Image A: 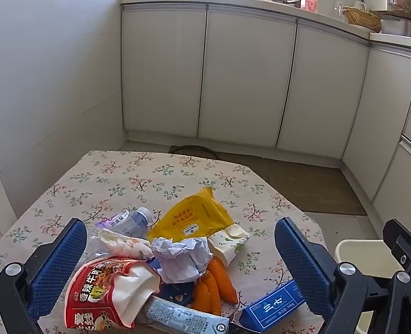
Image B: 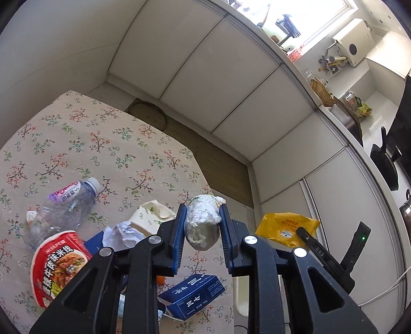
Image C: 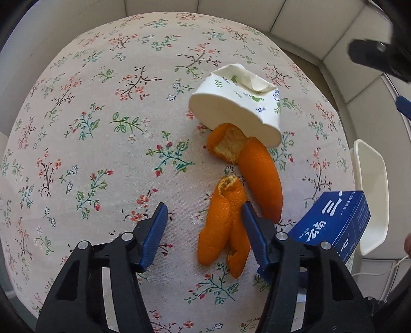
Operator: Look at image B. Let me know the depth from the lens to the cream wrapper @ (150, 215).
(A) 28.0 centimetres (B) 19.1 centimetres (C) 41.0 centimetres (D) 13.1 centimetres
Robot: (A) 28.0 centimetres
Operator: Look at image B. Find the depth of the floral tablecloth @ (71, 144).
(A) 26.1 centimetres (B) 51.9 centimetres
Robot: (A) 26.1 centimetres
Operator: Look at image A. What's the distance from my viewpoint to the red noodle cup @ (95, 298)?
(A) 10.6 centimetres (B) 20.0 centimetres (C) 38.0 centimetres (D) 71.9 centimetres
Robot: (B) 20.0 centimetres
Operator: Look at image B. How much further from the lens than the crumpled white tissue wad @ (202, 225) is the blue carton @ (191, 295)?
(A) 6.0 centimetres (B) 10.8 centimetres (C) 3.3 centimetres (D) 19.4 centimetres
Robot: (B) 10.8 centimetres
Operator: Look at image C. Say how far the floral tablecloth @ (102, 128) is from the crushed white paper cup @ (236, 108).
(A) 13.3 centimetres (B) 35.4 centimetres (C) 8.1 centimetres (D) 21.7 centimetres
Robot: (A) 13.3 centimetres
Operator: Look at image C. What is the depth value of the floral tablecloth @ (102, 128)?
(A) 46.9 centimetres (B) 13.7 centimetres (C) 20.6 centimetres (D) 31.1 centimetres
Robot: (B) 13.7 centimetres
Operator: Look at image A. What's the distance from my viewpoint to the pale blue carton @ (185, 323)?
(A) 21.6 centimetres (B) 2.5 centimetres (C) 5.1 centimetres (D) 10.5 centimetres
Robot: (A) 21.6 centimetres
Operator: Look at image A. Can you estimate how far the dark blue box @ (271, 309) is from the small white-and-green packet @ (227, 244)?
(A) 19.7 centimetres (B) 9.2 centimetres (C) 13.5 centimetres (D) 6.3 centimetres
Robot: (C) 13.5 centimetres
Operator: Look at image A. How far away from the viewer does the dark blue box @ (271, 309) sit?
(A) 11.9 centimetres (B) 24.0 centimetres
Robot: (B) 24.0 centimetres
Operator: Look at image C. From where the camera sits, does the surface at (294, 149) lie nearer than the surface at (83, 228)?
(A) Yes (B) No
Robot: (B) No
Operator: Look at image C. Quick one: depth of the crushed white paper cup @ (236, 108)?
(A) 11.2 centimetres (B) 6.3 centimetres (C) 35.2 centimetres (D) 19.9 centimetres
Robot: (A) 11.2 centimetres
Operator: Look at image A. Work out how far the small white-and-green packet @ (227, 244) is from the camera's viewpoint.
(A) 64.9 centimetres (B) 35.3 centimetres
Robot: (B) 35.3 centimetres
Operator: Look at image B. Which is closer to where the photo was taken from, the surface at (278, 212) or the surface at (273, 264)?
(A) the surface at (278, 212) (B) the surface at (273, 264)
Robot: (B) the surface at (273, 264)
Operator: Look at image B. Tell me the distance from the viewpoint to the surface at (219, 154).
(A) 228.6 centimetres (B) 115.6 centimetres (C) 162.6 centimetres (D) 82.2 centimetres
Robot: (B) 115.6 centimetres
